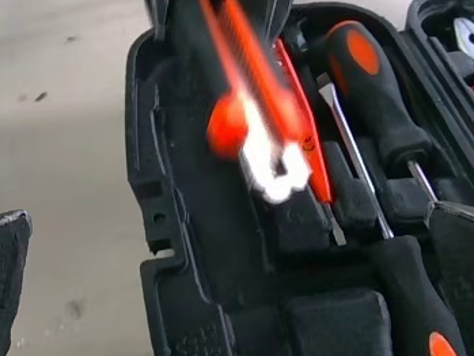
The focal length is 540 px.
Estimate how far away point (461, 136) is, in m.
0.225
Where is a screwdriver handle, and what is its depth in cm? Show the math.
Location: (360, 65)
Edges: (354, 110), (397, 84)
Size in pixels = √((397 − 354)² + (110 − 84)²) = 50 px
Real size ≈ 2.3 cm
Depth = focal length × real size / size in pixels = 540 × 2.3 / 50 = 24.8 cm
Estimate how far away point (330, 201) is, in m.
0.218
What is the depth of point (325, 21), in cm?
28.2
